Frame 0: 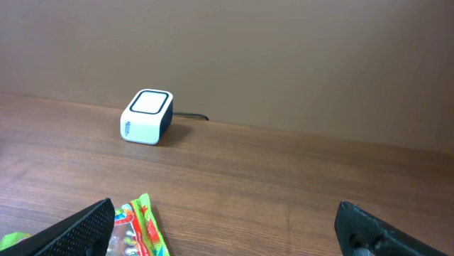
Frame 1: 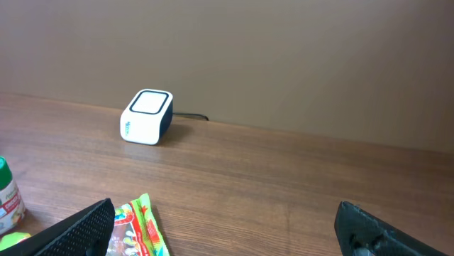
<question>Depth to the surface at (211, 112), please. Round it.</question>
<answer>~63 centimetres</answer>
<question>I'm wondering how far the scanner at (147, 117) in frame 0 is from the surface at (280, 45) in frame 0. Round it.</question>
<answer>~34 centimetres</answer>
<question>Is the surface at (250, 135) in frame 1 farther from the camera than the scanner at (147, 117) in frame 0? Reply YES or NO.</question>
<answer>YES</answer>
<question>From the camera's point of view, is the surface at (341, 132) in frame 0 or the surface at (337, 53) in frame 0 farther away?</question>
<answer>the surface at (341, 132) in frame 0</answer>
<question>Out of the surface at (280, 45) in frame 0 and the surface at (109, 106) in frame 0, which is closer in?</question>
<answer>the surface at (280, 45) in frame 0</answer>
